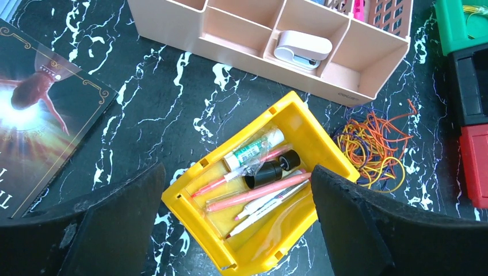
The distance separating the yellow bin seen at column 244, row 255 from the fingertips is one hundred seventy millimetres.
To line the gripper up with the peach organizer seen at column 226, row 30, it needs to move fourteen millimetres left.
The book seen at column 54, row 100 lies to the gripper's left.
